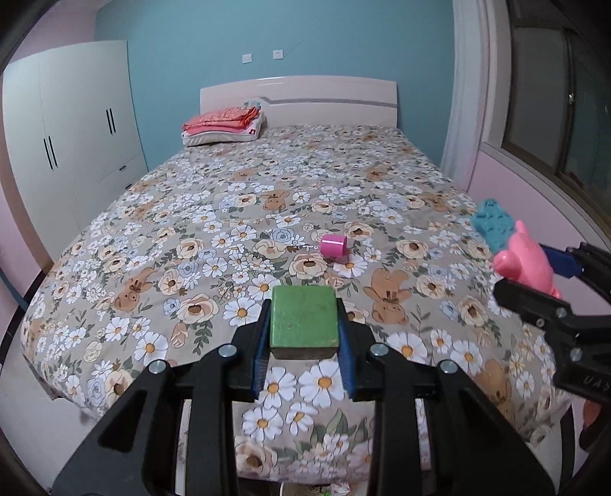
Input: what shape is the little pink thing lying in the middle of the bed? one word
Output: Cylinder
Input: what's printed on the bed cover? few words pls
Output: Flowers and brown bunnies
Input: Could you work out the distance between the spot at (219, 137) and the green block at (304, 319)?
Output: 179.1 cm.
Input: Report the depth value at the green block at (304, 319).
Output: 9.6 cm.
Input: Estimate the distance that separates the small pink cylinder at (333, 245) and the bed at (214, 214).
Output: 43.6 cm.
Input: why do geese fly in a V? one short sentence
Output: Each bird gets lift from the air coming off the one ahead, which saves energy.
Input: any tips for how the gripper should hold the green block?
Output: Keep the jaws pressed evenly on its two opposite sides so it doesn't twist or slip.
